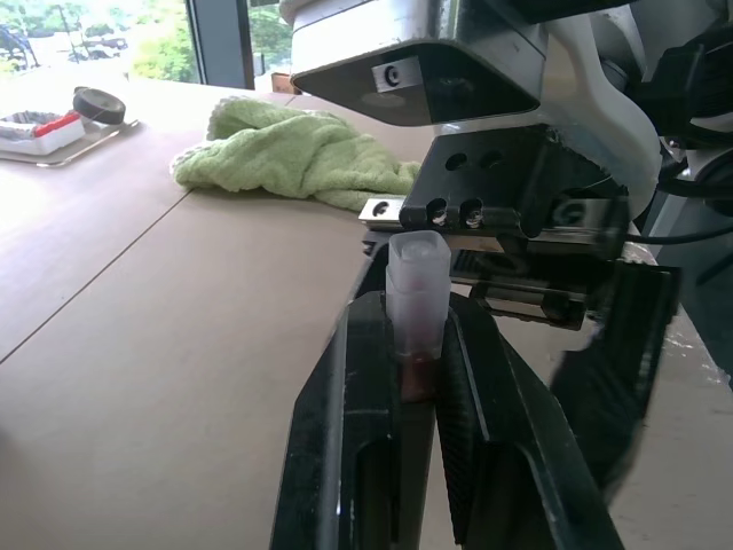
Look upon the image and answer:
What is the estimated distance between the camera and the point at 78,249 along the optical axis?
1.030 feet

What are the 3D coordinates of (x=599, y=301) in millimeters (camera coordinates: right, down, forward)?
(59, 6, 115)

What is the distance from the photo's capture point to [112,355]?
9.45 inches

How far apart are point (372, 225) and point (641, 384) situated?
0.092 metres

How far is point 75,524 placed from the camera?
6.83 inches

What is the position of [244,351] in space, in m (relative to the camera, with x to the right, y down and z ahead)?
(-0.068, 0.039, 0.246)

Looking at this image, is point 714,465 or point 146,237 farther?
point 146,237

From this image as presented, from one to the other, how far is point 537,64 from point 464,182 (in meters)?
0.033

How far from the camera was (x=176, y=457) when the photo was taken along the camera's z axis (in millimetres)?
197

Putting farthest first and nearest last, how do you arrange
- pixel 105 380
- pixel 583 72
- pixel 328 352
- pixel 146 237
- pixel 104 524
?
pixel 146 237 → pixel 105 380 → pixel 104 524 → pixel 583 72 → pixel 328 352

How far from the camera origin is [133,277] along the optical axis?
0.293m

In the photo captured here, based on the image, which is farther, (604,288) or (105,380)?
(105,380)

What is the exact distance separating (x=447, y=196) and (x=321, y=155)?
281 millimetres

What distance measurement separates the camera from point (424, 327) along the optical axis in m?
0.077

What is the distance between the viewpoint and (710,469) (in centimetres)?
20.4

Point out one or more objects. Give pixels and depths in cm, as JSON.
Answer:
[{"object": "pen", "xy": [417, 300], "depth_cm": 7.6}]

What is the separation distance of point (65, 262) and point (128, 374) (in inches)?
4.82

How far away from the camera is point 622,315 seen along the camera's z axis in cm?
10.8
